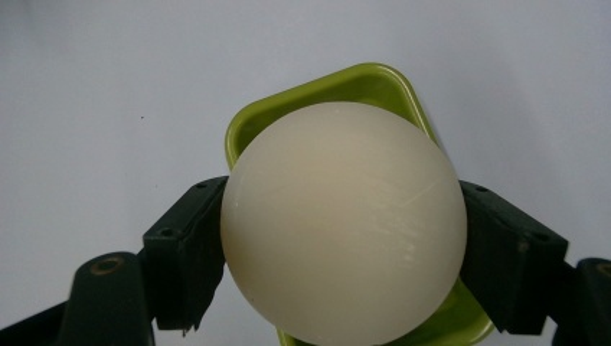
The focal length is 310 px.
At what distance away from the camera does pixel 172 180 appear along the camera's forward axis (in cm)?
18.6

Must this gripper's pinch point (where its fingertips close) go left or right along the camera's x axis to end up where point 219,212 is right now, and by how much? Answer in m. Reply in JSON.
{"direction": "left", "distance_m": 0.032}

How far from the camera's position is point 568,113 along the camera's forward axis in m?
0.168

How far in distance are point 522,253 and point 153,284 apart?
7.9 centimetres

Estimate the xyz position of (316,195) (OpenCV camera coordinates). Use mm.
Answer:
(3, 5, 76)

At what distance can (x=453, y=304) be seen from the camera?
0.447 feet

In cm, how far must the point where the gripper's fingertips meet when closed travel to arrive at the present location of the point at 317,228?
3.8

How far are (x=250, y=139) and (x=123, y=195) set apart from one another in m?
0.093

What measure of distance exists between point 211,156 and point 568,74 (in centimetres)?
20.7

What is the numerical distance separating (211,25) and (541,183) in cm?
21.6

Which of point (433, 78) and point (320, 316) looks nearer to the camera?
point (320, 316)

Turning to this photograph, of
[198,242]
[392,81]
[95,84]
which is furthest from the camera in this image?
[95,84]

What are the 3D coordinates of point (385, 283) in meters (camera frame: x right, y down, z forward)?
(0.019, 0.027, 0.075)

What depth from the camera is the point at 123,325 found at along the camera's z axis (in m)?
0.049

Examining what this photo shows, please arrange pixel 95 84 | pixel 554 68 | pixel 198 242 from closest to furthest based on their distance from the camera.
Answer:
pixel 198 242, pixel 554 68, pixel 95 84

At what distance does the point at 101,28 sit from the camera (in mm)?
215

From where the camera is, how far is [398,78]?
0.144 m

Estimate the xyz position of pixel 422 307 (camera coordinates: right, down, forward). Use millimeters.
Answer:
(30, 34, 78)

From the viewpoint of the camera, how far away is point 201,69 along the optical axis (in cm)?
19.9

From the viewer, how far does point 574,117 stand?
16.7 cm

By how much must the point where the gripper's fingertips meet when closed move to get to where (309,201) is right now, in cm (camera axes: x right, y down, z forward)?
(-0.8, 0.0, -3.6)

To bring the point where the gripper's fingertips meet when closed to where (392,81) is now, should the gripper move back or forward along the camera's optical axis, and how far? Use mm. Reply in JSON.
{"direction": "forward", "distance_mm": 32}

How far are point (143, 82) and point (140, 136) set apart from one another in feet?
0.120

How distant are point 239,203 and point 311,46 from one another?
144 millimetres

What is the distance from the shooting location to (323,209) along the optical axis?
2.98 inches

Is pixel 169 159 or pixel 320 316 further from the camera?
pixel 169 159

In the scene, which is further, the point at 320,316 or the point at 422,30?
the point at 422,30
